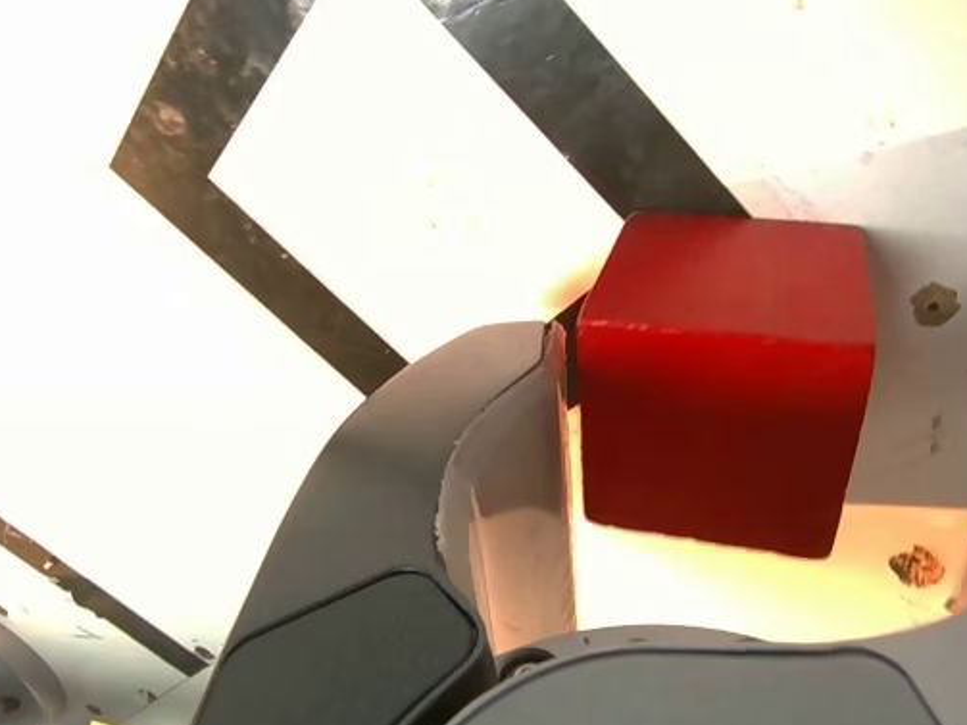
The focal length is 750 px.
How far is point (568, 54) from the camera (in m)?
0.122
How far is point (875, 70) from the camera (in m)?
0.111
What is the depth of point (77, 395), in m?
0.211
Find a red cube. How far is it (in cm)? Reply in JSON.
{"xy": [725, 327], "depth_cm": 9.8}
